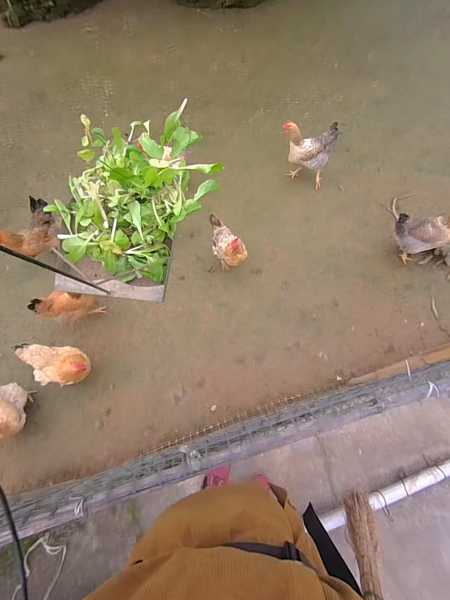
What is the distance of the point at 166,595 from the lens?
198mm

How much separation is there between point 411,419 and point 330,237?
1191 millimetres

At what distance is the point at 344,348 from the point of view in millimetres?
1559

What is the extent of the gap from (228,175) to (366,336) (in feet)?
5.139

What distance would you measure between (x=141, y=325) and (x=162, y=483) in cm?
134.2

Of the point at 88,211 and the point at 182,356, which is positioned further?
the point at 182,356

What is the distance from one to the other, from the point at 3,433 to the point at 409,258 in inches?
95.68

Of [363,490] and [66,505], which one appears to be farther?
[363,490]

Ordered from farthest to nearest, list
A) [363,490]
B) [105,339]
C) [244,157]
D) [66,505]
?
[244,157] > [105,339] > [363,490] > [66,505]

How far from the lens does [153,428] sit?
1382 millimetres

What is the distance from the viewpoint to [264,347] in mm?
1589

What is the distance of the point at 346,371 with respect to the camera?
4.950ft

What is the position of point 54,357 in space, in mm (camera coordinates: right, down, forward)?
(-862, 293, 1340)

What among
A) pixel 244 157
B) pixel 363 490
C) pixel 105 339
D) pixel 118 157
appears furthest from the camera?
pixel 244 157

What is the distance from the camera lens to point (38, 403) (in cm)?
145.8

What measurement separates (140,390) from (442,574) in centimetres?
147.1

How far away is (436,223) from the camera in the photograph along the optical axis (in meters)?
1.554

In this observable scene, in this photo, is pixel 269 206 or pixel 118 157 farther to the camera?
pixel 269 206

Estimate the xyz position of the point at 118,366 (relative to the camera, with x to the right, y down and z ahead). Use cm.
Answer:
(-62.7, 39.0, 155.8)

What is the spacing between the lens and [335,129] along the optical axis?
1839 millimetres

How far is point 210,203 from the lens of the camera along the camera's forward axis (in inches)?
79.76

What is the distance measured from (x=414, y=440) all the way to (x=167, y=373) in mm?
1250

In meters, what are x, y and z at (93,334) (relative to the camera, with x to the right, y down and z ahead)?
(-0.836, 0.218, 1.677)
